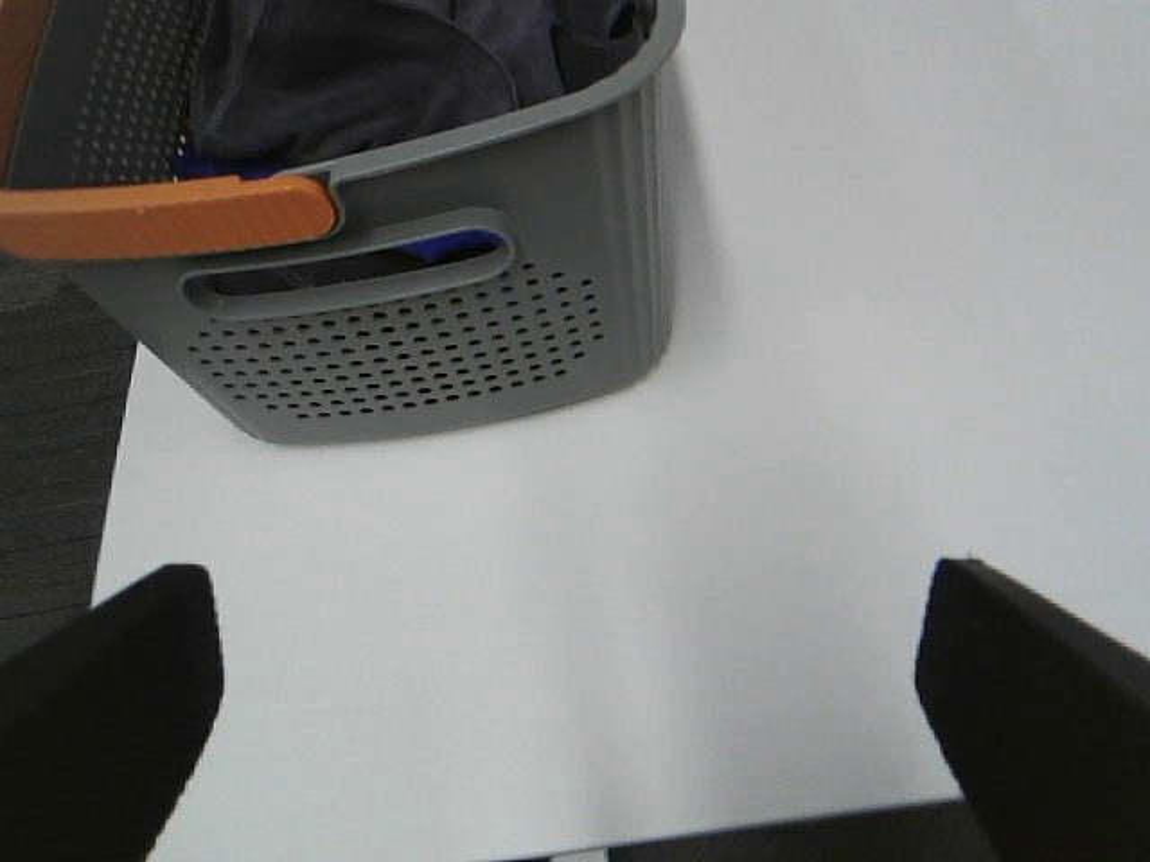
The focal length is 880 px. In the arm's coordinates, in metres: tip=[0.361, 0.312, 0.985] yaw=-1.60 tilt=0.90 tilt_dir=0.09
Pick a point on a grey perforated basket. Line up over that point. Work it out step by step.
Grey perforated basket: pixel (450, 351)
Going straight down, the gripper lands at: (658, 813)
Gap right in the picture ≈ -0.075 m
Gap up in the picture ≈ 0.170 m
Picture right, in the arm's axes = (cos(yaw), sin(yaw)) = (cos(-1.60), sin(-1.60)) = (-0.029, -1.000)
Picture up, in the arm's axes = (-sin(yaw), cos(yaw)) = (1.000, -0.029)
Move = gap right × picture right + gap up × picture up = -0.075 × (-0.029, -1.000) + 0.170 × (1.000, -0.029) = (0.172, 0.070) m
New position = tip + move = (0.361, 0.312) + (0.172, 0.070) = (0.533, 0.382) m
Length of the move = √(0.172² + 0.070²) = 0.186 m
Lined up to begin with (within 0.02 m)? 0.186 ≥ 0.02, so no
